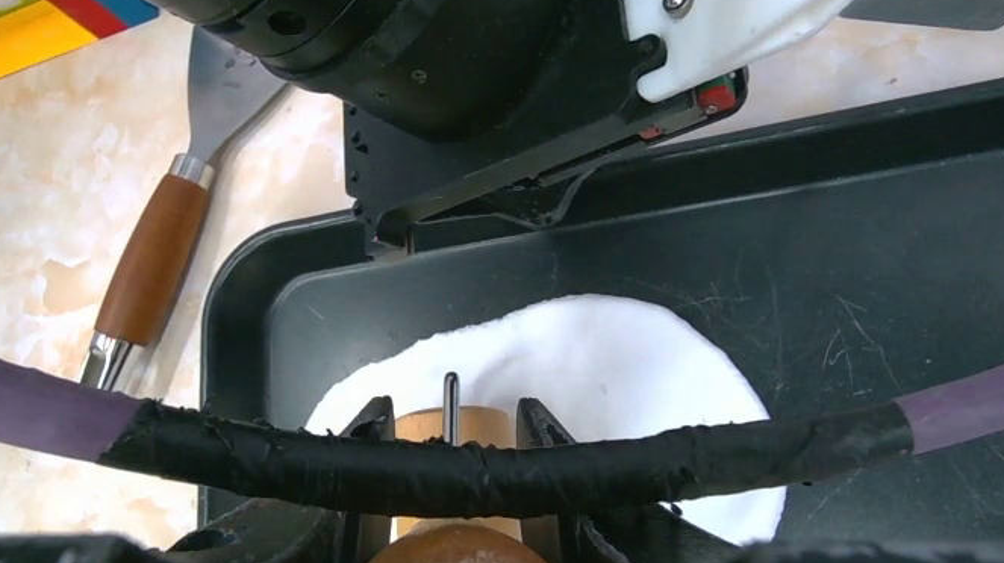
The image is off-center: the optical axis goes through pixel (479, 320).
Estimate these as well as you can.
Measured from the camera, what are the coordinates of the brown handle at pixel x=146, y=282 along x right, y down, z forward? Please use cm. (-14.6, -1.7, 28.7)
